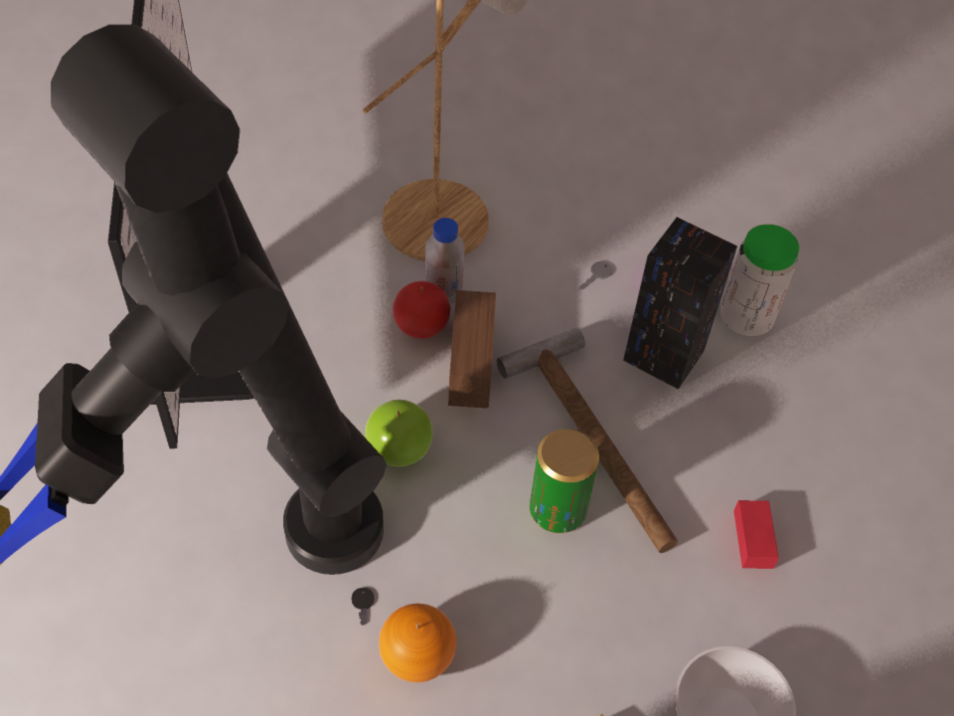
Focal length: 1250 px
The distance between the lens and the block located at (755, 534) is 138 centimeters.
Looking through the camera, the bottle located at (445, 258) is about 152 centimeters away.
Going straight from the point at (717, 678) to the point at (742, 636) covers 6 centimeters.
